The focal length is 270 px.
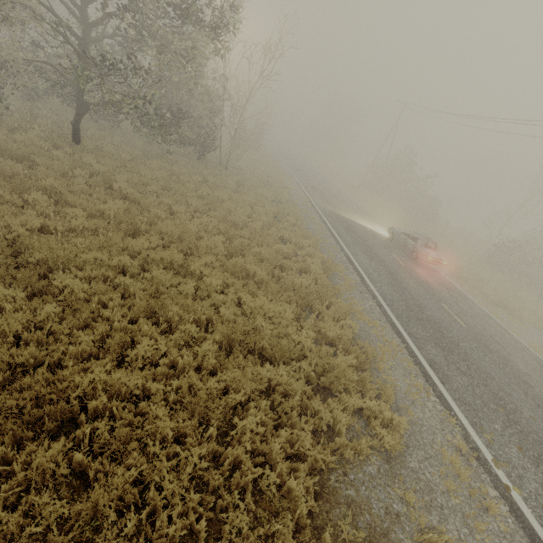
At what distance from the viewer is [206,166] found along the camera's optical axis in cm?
1927

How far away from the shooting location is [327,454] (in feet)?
14.4

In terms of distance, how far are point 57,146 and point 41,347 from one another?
1254cm

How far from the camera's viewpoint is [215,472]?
4004 mm

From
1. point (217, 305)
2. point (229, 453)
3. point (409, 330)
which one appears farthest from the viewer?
point (409, 330)

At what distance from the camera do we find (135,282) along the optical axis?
21.5ft

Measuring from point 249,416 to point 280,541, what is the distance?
1.51m

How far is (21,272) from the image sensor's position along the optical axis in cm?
564

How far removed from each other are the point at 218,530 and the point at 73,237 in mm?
7448

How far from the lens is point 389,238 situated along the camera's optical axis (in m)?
19.1

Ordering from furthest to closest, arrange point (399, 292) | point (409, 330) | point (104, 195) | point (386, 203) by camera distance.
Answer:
1. point (386, 203)
2. point (399, 292)
3. point (104, 195)
4. point (409, 330)

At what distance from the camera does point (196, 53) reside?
10.7 m

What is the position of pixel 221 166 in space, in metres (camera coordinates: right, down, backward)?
(-3.85, -8.13, -21.08)

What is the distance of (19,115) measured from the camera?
43.8ft

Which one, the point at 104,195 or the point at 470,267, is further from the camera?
the point at 470,267

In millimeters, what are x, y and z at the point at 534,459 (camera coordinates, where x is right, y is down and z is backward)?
(5924, 4226, -6105)

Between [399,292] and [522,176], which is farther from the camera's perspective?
[522,176]

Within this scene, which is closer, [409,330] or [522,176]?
[409,330]

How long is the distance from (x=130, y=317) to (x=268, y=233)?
24.8 ft

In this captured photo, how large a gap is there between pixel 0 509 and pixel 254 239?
9.38m

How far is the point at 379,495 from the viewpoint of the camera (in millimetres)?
4520
